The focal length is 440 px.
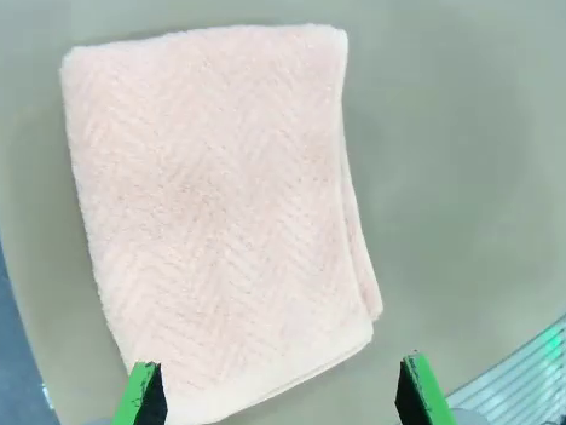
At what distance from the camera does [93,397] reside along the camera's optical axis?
11.29 inches

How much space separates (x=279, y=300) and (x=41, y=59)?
247mm

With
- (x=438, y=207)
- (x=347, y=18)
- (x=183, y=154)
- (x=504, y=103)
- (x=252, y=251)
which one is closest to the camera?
(x=183, y=154)

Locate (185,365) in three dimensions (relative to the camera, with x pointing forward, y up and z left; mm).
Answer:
(258, -94, 61)

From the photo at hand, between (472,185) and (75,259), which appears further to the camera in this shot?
(472,185)

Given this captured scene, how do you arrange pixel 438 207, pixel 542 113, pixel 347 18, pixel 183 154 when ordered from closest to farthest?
pixel 183 154 < pixel 347 18 < pixel 438 207 < pixel 542 113

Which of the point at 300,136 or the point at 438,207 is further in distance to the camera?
the point at 438,207

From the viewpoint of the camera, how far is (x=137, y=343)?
0.248 meters

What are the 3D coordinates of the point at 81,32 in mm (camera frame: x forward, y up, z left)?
(289, 138, 150)

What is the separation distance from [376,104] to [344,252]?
16.2cm

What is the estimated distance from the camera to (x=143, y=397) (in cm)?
11.8

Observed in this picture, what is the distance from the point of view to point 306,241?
0.992 feet

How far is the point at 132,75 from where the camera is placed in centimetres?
24.6

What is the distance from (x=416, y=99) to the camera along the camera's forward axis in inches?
16.74

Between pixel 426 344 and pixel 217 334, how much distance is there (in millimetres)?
255

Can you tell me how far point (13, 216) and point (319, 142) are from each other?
22.2 cm

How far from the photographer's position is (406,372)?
0.123 metres

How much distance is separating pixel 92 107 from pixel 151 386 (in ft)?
0.583

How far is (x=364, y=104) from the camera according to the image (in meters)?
0.396

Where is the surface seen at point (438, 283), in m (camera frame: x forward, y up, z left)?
(0.434, -0.072, -0.162)

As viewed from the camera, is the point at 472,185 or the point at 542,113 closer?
the point at 472,185

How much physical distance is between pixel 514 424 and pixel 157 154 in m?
0.864

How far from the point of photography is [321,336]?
12.05 inches
